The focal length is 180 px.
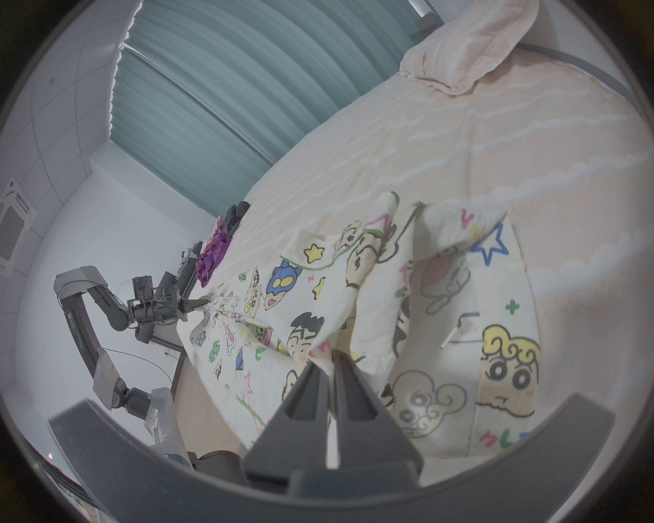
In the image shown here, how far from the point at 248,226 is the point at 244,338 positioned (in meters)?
0.532

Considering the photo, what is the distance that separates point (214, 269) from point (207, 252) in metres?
0.130

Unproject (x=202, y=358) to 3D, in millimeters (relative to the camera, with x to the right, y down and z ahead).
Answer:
(-262, 203, 294)

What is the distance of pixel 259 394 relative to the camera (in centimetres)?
11.8

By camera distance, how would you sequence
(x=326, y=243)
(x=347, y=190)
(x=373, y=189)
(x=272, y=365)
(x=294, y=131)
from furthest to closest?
(x=294, y=131)
(x=347, y=190)
(x=373, y=189)
(x=326, y=243)
(x=272, y=365)

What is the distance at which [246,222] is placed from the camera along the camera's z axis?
2.329 feet

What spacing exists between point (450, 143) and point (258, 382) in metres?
0.314

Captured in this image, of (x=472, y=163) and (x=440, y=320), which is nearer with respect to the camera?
(x=440, y=320)

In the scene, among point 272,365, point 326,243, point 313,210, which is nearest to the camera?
point 272,365

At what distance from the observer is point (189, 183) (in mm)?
1920

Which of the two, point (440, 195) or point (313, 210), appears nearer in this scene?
point (440, 195)

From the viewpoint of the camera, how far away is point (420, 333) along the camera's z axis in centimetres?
9.6

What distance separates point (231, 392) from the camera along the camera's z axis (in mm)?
174

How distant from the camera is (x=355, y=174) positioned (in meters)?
0.252

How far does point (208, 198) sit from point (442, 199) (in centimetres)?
280.4

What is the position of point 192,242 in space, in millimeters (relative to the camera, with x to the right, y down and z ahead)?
(-2065, -293, 2310)

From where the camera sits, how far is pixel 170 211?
6.588ft

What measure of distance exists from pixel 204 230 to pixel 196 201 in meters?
0.458

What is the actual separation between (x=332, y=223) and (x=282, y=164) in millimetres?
1000

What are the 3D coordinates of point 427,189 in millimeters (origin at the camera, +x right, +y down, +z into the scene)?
(96, -68, 146)

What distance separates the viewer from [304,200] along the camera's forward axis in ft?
1.153

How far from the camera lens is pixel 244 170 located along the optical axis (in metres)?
1.712

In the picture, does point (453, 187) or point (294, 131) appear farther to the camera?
point (294, 131)
